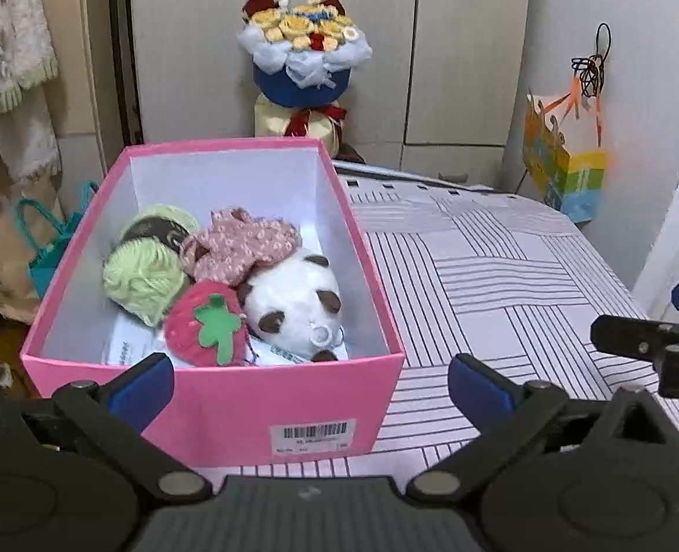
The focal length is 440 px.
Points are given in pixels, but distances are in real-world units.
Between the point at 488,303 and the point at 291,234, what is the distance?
0.705 ft

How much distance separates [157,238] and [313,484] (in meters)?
0.30

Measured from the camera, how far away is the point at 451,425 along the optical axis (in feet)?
1.00

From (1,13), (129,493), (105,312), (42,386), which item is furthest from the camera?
(1,13)

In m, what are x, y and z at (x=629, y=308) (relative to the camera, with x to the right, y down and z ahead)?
(0.344, 0.042, 0.431)

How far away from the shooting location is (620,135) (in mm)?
739

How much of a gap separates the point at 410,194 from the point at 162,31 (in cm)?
72.9

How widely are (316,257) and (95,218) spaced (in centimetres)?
17.8

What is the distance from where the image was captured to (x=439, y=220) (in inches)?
20.87

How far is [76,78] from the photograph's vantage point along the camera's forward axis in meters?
0.94

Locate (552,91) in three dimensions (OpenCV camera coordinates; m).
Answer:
(0.573, -0.475, 0.978)

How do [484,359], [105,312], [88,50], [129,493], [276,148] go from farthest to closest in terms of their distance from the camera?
[88,50]
[276,148]
[484,359]
[105,312]
[129,493]

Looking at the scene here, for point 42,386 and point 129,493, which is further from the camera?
point 42,386

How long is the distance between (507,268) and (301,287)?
26.8 cm

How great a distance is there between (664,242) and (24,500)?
928mm

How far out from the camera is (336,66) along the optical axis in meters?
0.75

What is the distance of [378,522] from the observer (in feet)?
0.18

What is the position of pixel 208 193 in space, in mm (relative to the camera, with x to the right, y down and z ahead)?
(-136, -86, 435)

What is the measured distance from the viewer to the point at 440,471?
0.215 ft

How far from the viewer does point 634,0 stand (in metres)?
0.60

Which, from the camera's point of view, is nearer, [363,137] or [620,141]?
[620,141]

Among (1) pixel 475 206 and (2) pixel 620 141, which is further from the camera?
(2) pixel 620 141

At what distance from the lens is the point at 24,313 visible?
94.1 cm
